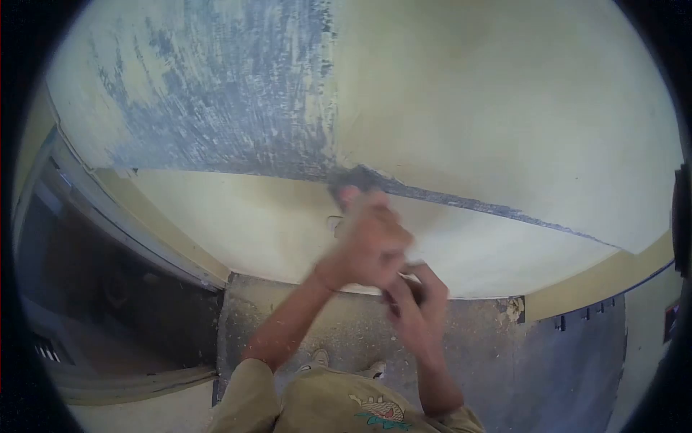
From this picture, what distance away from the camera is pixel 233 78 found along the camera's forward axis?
148 mm

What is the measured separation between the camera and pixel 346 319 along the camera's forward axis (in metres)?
1.366

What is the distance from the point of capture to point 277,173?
273mm

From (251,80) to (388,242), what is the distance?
8.24 inches

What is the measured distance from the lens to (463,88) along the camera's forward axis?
0.507 ft

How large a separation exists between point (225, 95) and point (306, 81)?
8.5cm

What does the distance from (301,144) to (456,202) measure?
0.703 ft

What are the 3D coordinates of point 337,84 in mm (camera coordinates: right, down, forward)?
(-12, -111, 158)

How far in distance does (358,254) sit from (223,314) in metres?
1.496

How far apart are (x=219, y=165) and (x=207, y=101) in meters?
0.109

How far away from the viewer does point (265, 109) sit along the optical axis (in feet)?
0.599

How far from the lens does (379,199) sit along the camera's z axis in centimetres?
24.8

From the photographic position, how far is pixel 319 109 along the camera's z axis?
0.182 meters

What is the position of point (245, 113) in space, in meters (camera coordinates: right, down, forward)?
(-0.106, -0.106, 0.186)

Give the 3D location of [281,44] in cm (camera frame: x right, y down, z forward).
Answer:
(-5.4, -13.4, 12.4)

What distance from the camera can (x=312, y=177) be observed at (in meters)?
0.275

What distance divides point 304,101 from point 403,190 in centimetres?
16.7

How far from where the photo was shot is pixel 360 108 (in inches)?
7.07
